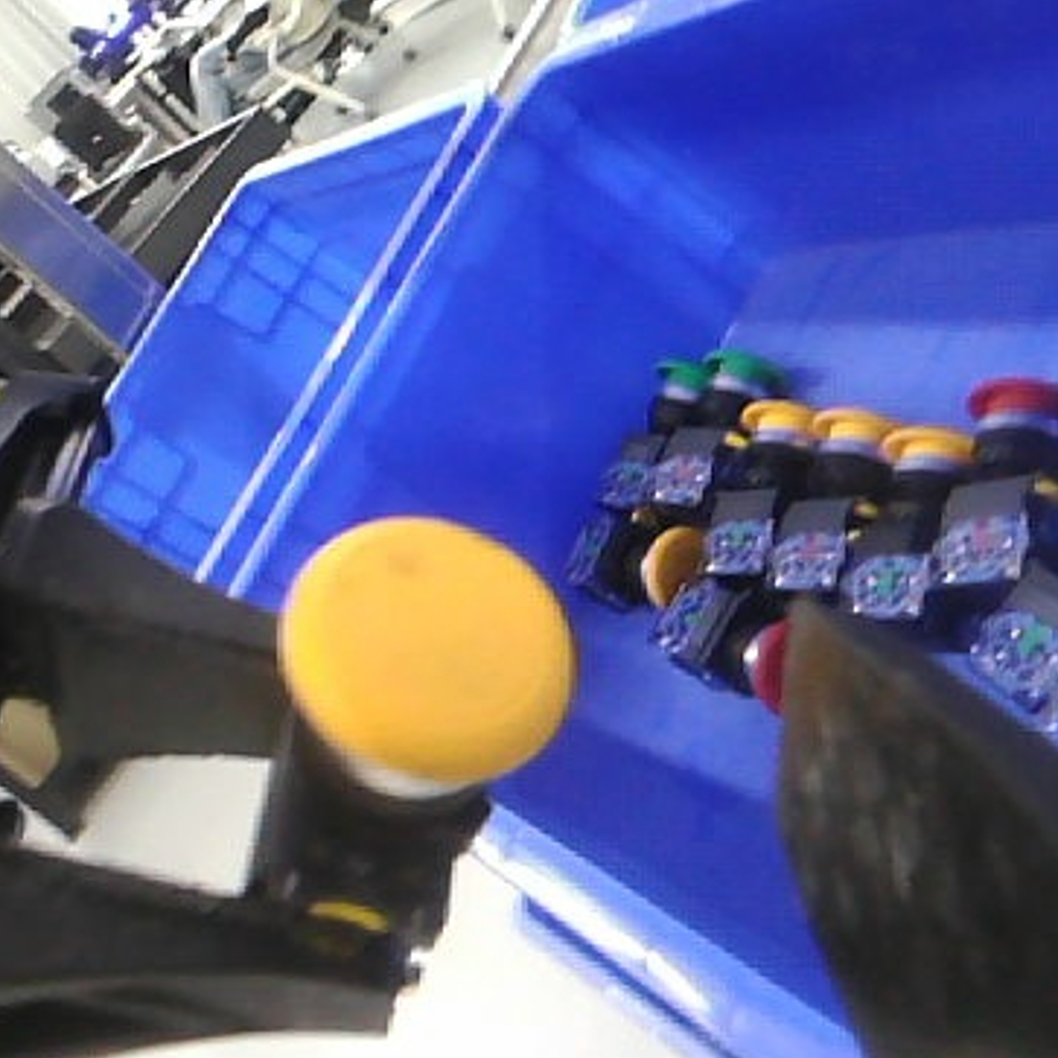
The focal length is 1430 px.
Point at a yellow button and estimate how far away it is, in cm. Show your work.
Position in the image: (429, 648)
Endpoints: (289, 604), (568, 697)
Size in the image = √((568 − 289)² + (697 − 604)²) = 294 px
Actual size ≈ 3.7 cm
Distance from the camera = focal length × actual size / size in the image = 1430 × 3.7 / 294 = 18.0 cm
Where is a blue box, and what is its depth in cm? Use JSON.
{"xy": [260, 322], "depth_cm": 111.5}
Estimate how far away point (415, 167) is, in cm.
86.3
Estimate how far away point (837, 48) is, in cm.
53.5
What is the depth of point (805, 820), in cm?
11.1
